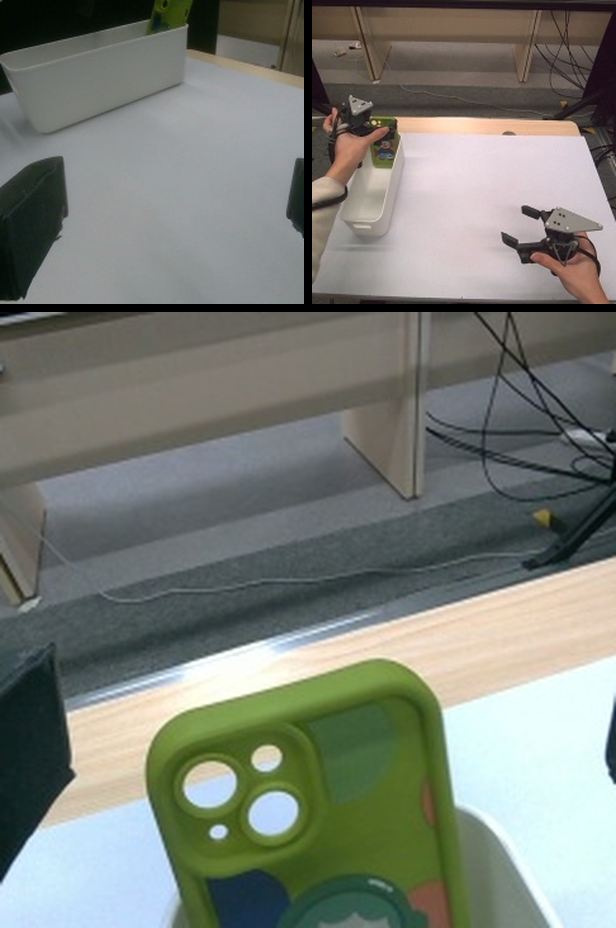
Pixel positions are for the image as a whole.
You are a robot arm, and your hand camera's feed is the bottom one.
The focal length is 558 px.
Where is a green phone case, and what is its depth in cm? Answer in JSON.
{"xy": [314, 790], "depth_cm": 13.5}
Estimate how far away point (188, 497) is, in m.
1.94
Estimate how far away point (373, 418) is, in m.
1.82
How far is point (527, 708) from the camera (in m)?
0.30
